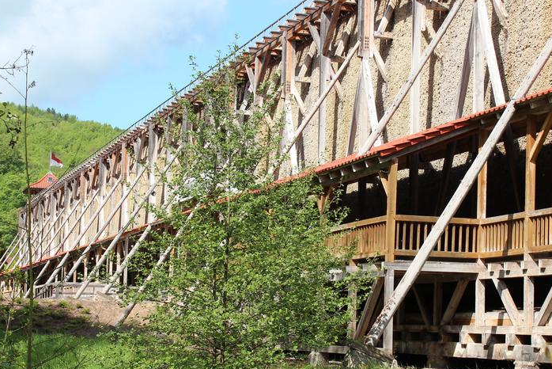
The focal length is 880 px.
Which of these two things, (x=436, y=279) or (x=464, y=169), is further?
(x=464, y=169)

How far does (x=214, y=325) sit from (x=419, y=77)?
51.3 ft

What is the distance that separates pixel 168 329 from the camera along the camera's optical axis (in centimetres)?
1178

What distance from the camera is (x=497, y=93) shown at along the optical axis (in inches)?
734

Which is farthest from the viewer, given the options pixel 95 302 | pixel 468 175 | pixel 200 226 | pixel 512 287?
pixel 95 302

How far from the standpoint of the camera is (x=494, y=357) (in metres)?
16.6

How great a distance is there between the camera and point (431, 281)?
18886 mm

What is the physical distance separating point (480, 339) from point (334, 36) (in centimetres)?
1497

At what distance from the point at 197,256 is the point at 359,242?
706cm

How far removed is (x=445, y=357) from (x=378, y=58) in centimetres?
1030

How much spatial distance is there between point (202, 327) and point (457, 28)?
15.3 meters

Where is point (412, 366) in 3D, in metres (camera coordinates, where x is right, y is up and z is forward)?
(3.10, -4.13, 19.87)

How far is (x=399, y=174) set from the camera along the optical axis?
1007 inches

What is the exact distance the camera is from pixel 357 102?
26489 mm

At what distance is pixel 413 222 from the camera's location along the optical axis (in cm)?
1833

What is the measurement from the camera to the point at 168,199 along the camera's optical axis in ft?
42.3

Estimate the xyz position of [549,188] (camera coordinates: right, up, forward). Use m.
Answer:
(6.20, -0.08, 19.90)

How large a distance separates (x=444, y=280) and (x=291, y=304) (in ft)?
23.1

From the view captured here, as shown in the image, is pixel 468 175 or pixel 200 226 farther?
pixel 468 175

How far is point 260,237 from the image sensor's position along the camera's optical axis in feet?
41.2

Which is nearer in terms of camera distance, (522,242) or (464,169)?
(522,242)

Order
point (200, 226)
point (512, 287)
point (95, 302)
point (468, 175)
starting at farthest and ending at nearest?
point (95, 302) → point (512, 287) → point (468, 175) → point (200, 226)

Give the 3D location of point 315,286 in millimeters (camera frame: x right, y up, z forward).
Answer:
(591, -1505, 13005)
